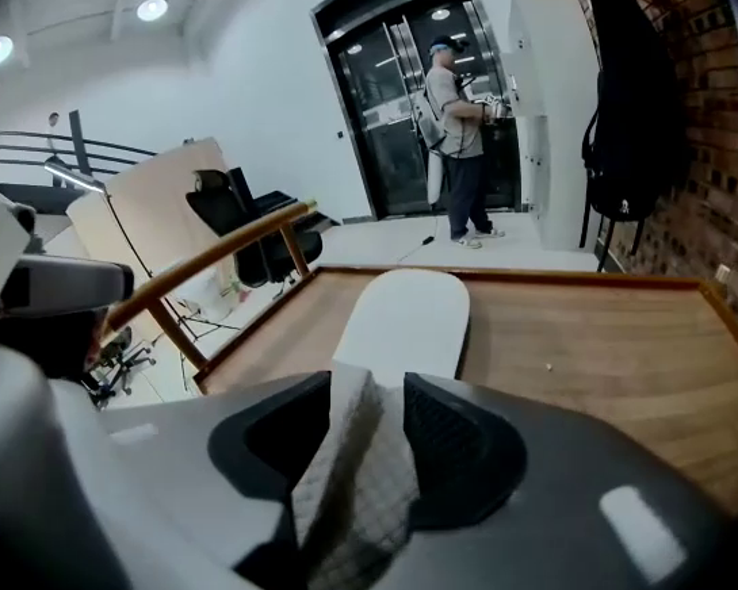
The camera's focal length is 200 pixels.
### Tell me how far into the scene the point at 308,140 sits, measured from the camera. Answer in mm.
roughly 2377 millimeters

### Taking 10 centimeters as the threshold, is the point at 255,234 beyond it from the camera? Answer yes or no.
yes

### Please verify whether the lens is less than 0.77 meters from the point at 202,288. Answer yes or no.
no

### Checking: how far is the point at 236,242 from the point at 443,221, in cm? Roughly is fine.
roughly 234 centimeters

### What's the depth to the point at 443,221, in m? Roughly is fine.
roughly 2.20 meters

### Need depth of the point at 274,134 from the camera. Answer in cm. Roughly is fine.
roughly 243 centimeters

